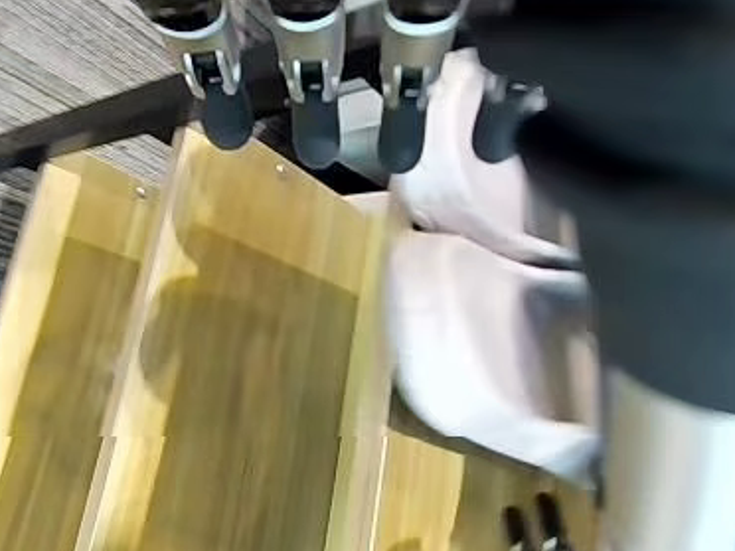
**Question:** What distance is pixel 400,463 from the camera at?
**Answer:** 0.292 m from the camera.

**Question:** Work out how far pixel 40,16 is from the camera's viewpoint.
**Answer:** It's roughly 0.614 m from the lens.

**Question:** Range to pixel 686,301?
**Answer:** Roughly 0.062 m from the viewpoint.

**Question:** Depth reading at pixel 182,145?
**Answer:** Somewhere near 0.403 m.

